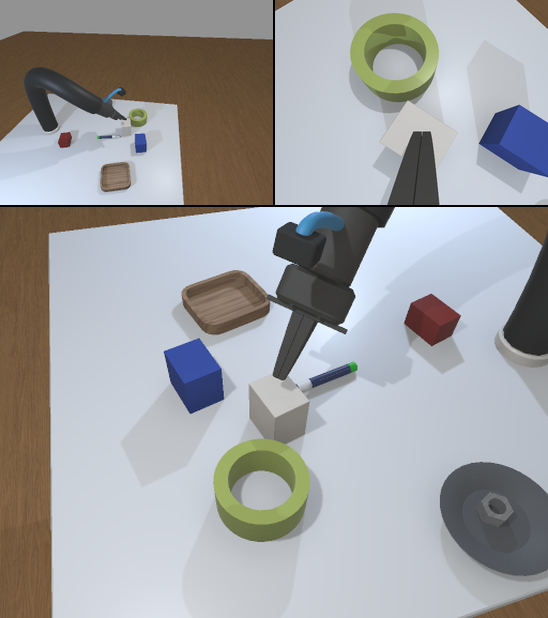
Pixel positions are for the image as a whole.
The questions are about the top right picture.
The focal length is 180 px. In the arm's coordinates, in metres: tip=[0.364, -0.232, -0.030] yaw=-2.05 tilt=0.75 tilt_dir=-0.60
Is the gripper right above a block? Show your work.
Block: at (418, 123)
Where the gripper would land if lowered vertically: (421, 135)
Offset right in the image ≈ -0.003 m
Offset up in the image ≈ 0.013 m
Image right, in the arm's axes = (cos(yaw), sin(yaw)) = (cos(-2.05), sin(-2.05)) = (-0.461, -0.887)
Image up, in the arm's axes = (-sin(yaw), cos(yaw)) = (0.887, -0.461)
Move = offset right * image right + offset up * image up = -0.003 * (-0.461, -0.887) + 0.013 * (0.887, -0.461) = (0.013, -0.003) m
Goal = tip + move = (0.364, -0.232) + (0.013, -0.003) = (0.377, -0.235) m
Distance to move = sqrt(0.013^2 + (-0.003)^2) = 0.013 m
Lined up (within 0.02 m)? 0.013 < 0.02, so yes
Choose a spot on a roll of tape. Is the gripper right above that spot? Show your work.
Roll of tape: at (387, 35)
Where the gripper would land if lowered vertically: (421, 135)
Offset right in the image ≈ -0.047 m
Offset up in the image ≈ 0.139 m
Image right, in the arm's axes = (cos(yaw), sin(yaw)) = (cos(-2.05), sin(-2.05)) = (-0.461, -0.887)
Image up, in the arm's axes = (-sin(yaw), cos(yaw)) = (0.887, -0.461)
Move = offset right * image right + offset up * image up = -0.047 * (-0.461, -0.887) + 0.139 * (0.887, -0.461) = (0.145, -0.022) m
Goal = tip + move = (0.364, -0.232) + (0.145, -0.022) = (0.509, -0.254) m
Distance to move = sqrt(0.145^2 + (-0.022)^2) = 0.147 m
Lined up (within 0.02 m)? 0.147 >= 0.02, so no
